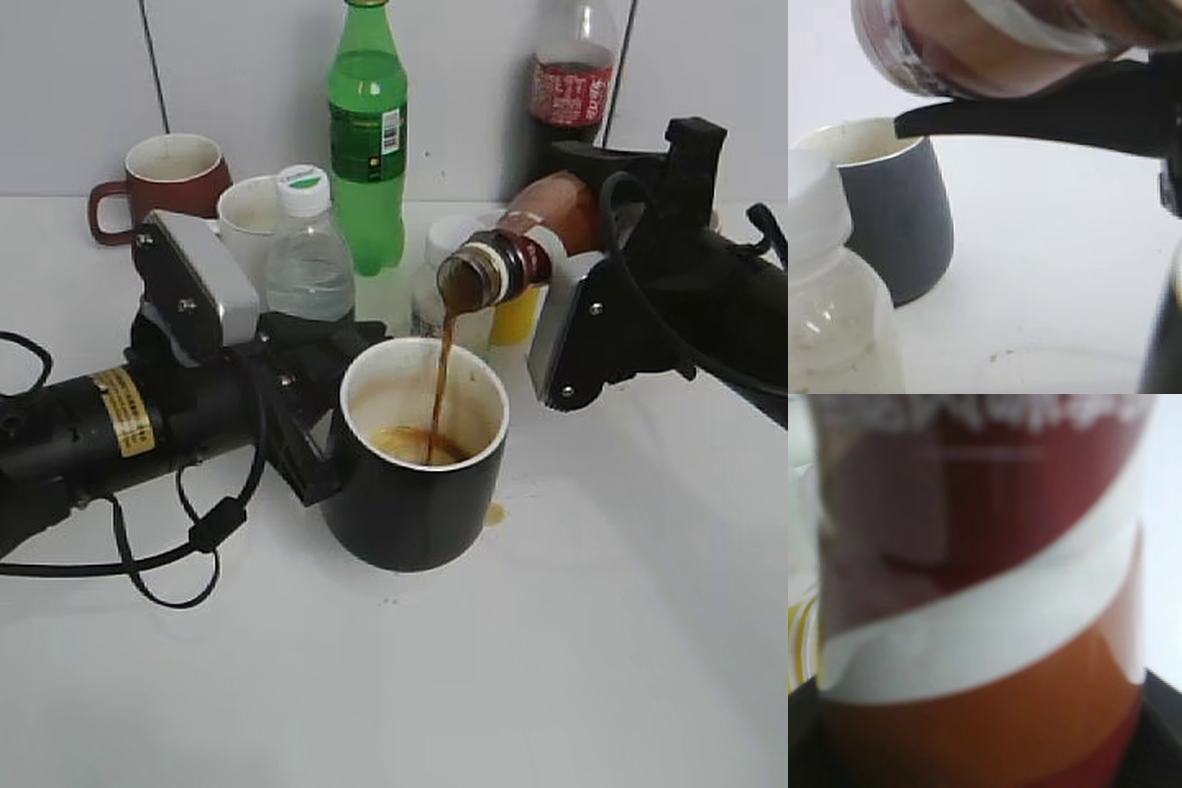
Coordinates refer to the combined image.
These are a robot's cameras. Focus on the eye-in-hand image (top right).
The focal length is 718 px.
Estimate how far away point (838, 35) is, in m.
0.620
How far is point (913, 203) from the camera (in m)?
0.384
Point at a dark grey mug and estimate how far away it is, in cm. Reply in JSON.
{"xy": [894, 208], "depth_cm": 37.8}
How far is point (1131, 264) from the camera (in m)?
0.404
